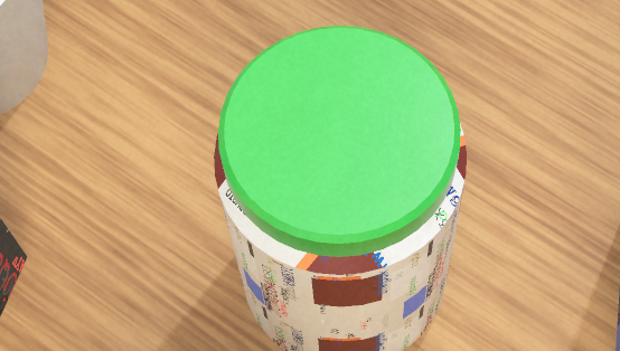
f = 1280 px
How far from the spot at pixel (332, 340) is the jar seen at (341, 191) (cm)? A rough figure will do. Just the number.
9
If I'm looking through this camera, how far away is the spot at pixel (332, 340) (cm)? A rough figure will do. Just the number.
45
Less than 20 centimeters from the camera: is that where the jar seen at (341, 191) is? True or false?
false
